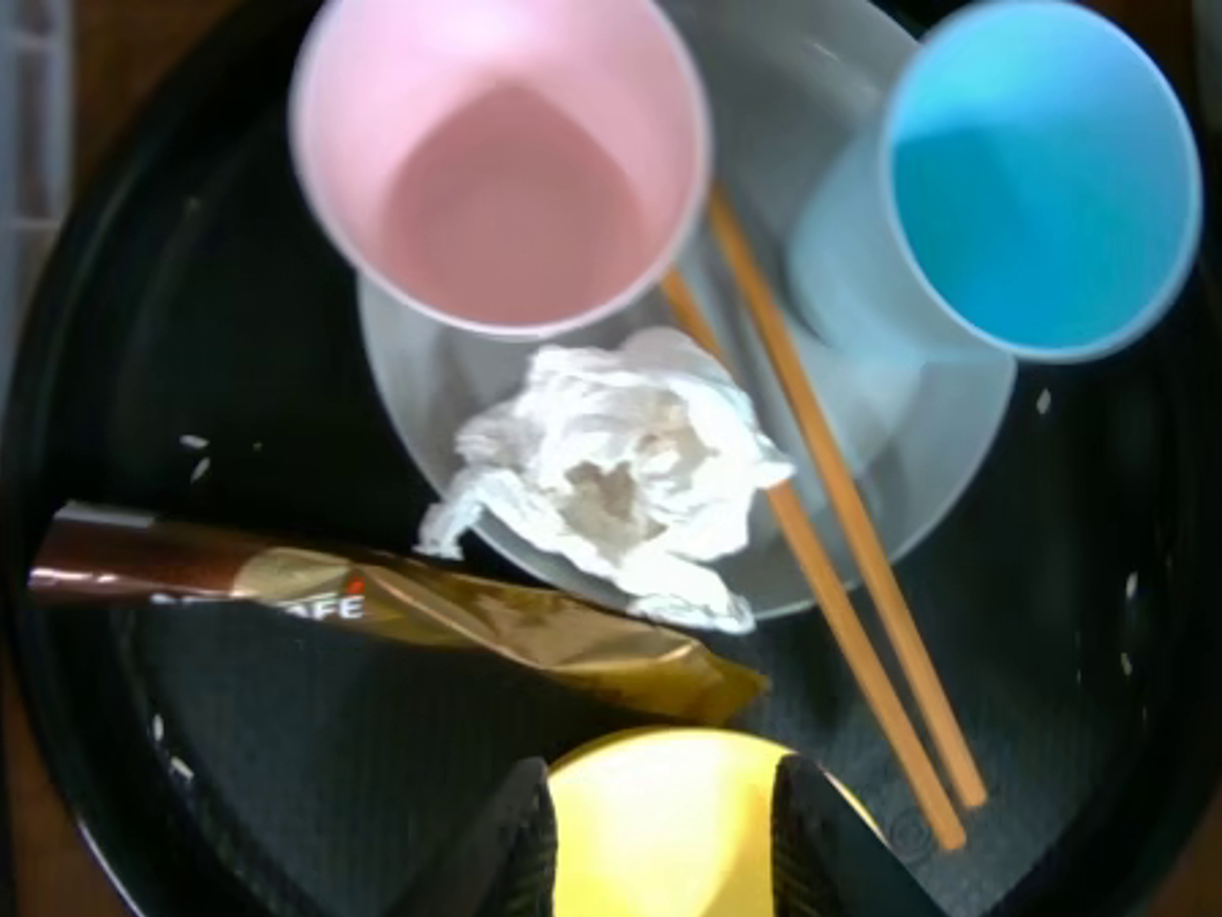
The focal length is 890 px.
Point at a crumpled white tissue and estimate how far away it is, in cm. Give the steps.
Position in the image: (611, 477)
Edge pixels: (472, 417), (754, 500)
Size in pixels = √((754 - 472)² + (500 - 417)²) = 294 px
Real size ≈ 7.8 cm
Distance from the camera = focal length · real size / size in pixels = 890 · 7.8 / 294 = 23.6 cm
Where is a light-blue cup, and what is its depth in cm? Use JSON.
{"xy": [1038, 178], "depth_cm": 22.3}
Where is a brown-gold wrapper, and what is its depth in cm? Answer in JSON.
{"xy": [387, 599], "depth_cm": 22.6}
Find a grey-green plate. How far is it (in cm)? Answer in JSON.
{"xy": [943, 434], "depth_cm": 26.8}
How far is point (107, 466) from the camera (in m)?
0.230
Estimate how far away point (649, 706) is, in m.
0.248
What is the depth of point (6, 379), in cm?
22.2
